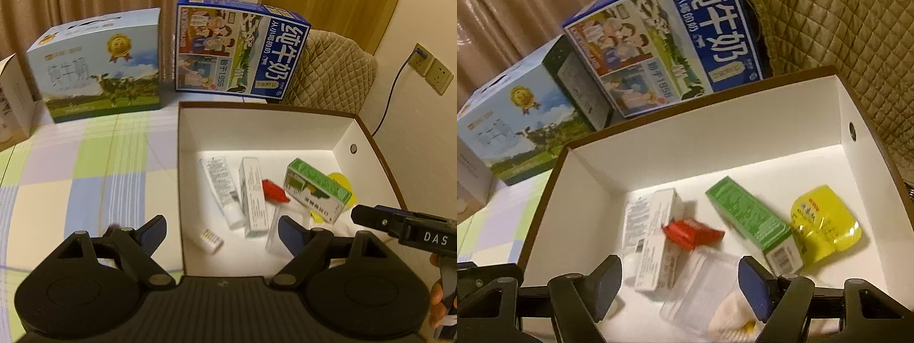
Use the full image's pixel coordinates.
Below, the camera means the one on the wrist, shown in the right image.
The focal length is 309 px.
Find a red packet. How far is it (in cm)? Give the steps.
Pixel: (692, 233)
Edges: (686, 250), (697, 221)
Size in pixels = √((697 − 686)² + (250 − 221)²) = 31 px
Actual size ≈ 3.3 cm
Depth = focal length × actual size / size in pixels = 309 × 3.3 / 31 = 32.9 cm
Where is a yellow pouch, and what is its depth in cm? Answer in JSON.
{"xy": [824, 222], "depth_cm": 26.7}
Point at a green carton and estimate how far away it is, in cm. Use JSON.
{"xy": [753, 220], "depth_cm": 25.3}
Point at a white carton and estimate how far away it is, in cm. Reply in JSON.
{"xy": [658, 244], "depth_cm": 32.3}
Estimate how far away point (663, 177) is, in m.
0.421
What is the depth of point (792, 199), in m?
0.336
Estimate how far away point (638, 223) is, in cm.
39.5
